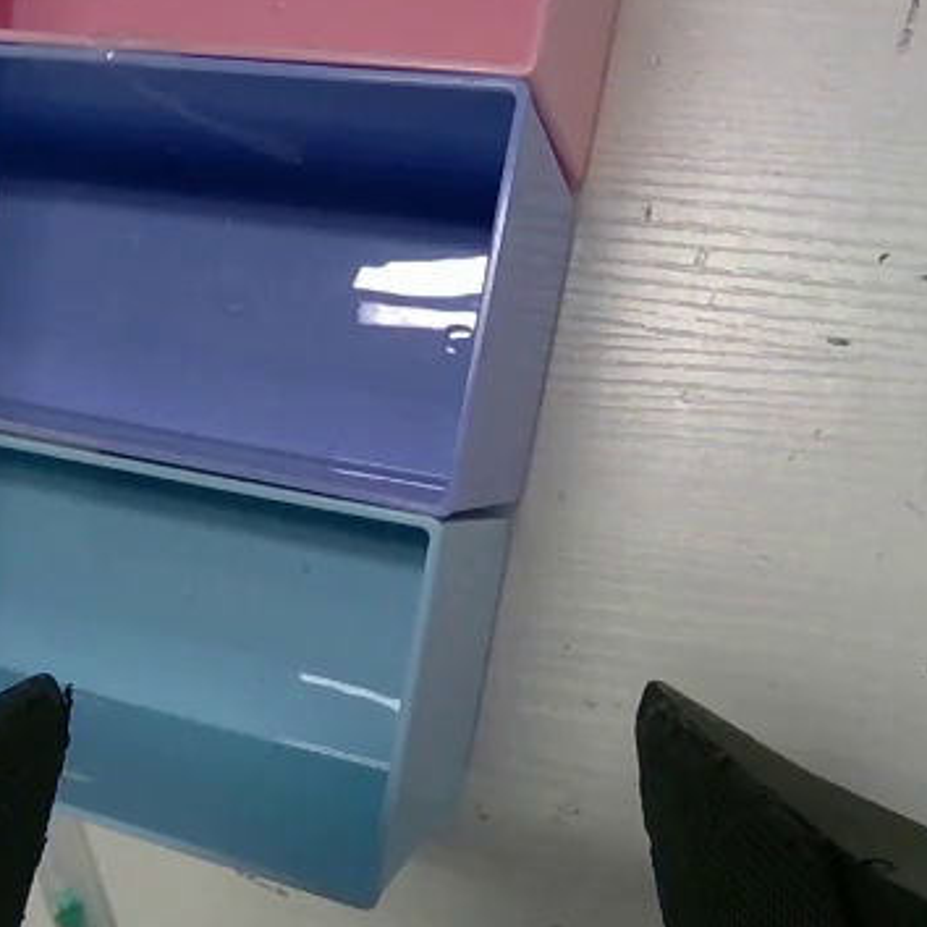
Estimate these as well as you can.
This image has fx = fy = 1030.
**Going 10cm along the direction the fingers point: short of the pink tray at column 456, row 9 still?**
Yes

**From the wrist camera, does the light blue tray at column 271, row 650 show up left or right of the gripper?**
Left

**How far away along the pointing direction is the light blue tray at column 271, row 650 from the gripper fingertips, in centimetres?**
7.4cm

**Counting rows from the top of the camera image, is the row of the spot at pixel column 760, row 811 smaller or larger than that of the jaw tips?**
Larger

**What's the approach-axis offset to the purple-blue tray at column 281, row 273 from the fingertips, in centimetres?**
14.0cm

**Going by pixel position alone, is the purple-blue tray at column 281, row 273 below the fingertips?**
No

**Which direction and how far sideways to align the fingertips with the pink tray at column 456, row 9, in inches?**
Right: 0.8in

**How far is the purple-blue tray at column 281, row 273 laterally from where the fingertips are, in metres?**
Left: 0.022m

